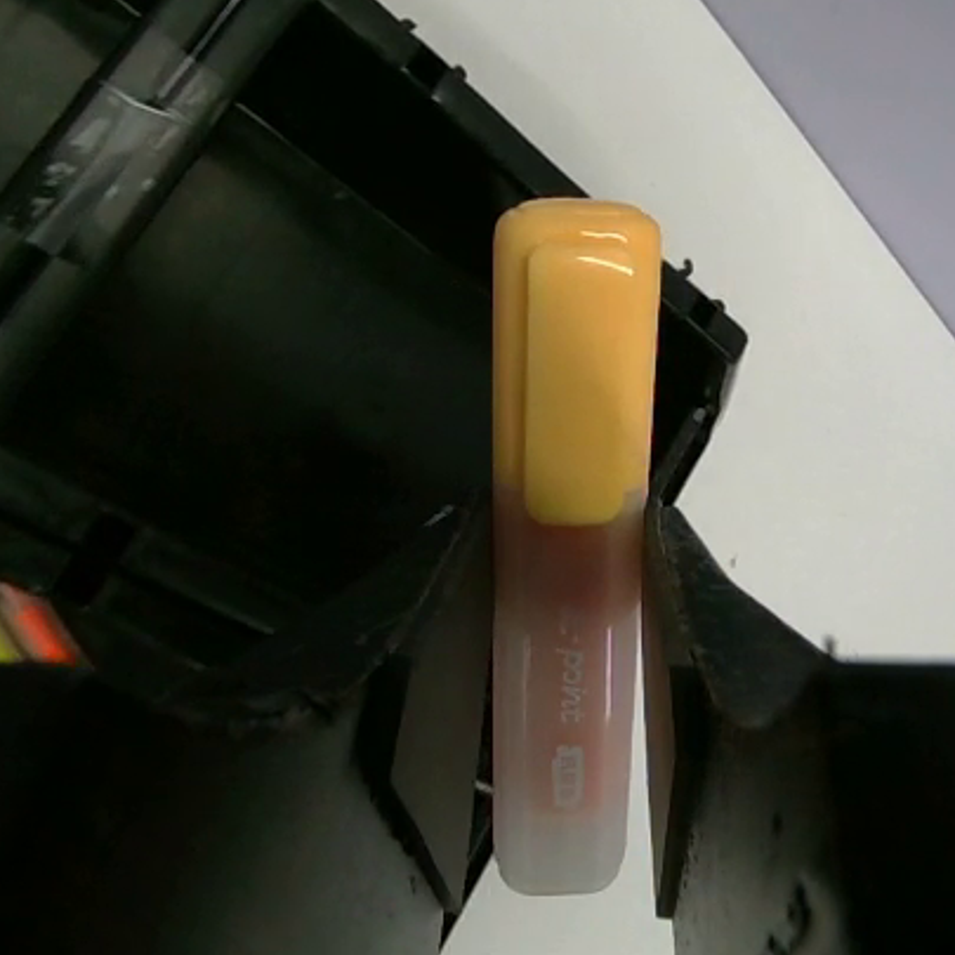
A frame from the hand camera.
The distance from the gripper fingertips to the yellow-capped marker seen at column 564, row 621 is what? 0.6 inches
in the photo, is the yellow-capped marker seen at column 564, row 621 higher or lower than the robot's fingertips lower
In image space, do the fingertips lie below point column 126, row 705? no
